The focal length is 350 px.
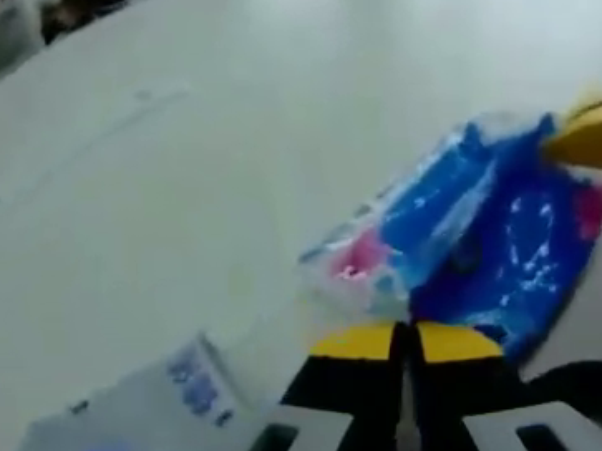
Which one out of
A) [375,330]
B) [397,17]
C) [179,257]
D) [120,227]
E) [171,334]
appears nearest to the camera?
[375,330]

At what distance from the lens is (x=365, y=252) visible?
5.59 inches

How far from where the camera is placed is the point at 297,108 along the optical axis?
26.0 centimetres

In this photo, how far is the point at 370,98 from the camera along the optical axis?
258 millimetres

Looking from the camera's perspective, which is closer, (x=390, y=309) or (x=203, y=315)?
(x=390, y=309)

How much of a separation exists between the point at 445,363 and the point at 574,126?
0.419 feet

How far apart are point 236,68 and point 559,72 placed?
33.3cm

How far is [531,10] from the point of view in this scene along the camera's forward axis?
389 mm

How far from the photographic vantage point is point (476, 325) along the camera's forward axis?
0.117 m

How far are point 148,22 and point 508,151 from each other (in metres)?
0.613

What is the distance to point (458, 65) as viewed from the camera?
0.919ft

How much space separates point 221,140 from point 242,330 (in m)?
0.144

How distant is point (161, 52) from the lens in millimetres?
391

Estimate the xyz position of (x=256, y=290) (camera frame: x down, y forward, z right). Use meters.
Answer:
(0.032, 0.169, -0.023)

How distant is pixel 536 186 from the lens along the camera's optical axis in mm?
142

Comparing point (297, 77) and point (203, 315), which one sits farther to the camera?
point (297, 77)

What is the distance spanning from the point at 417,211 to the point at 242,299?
0.091 m

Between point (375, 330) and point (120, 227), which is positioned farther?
point (120, 227)

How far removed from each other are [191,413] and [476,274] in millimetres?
129

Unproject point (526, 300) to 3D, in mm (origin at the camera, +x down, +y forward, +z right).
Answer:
(34, 118, 87)

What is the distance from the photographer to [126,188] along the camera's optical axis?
0.231 m

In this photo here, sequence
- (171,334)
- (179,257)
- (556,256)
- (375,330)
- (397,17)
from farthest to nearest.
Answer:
(397,17)
(179,257)
(171,334)
(556,256)
(375,330)

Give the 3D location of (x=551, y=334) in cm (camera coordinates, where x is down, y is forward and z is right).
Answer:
(5.5, 12.5, 10.8)
